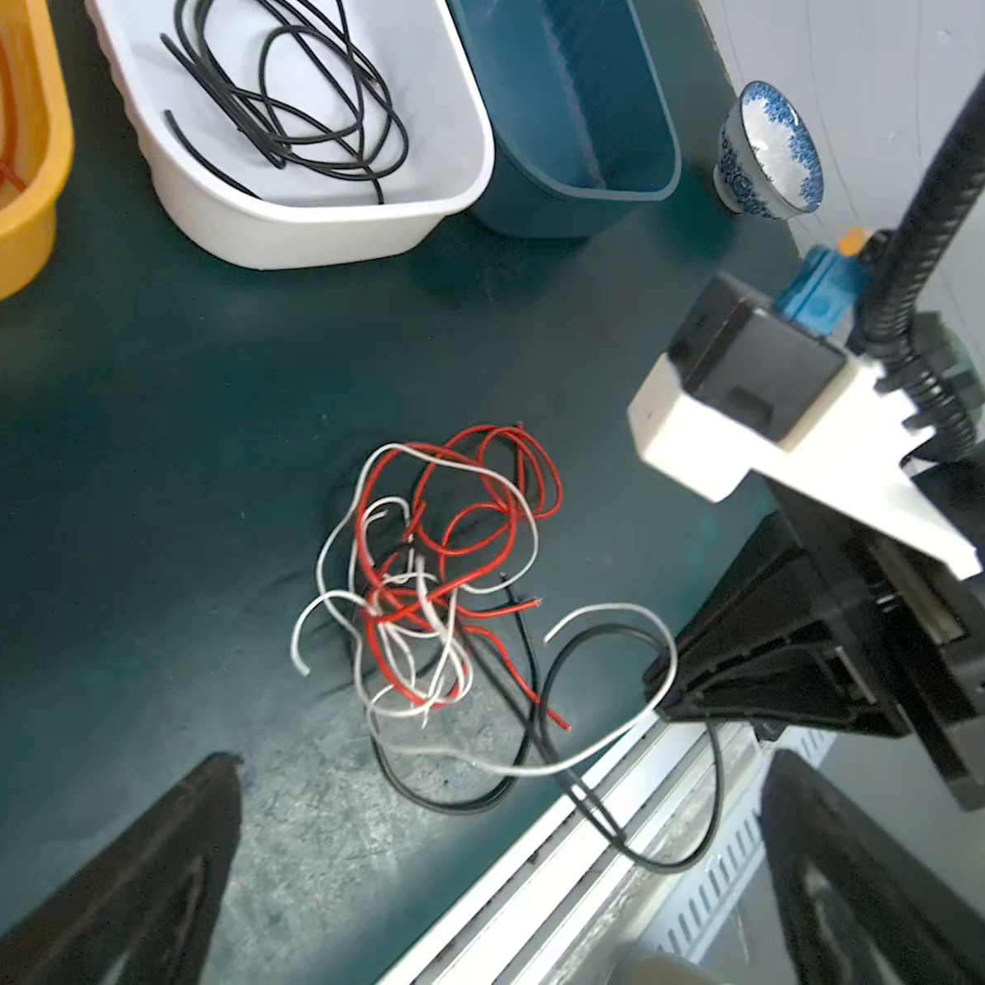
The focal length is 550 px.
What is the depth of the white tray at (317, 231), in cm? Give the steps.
Physical span ~ 16.2 cm
Opposite edges: (137, 135), (493, 135)
Apparent span = 493 - 137 = 356 px
Depth = focal length * physical span / apparent span = 550 * 16.2 / 356 = 25.0 cm
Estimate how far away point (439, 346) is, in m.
0.32
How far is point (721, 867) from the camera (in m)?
0.35
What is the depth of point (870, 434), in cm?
13.7
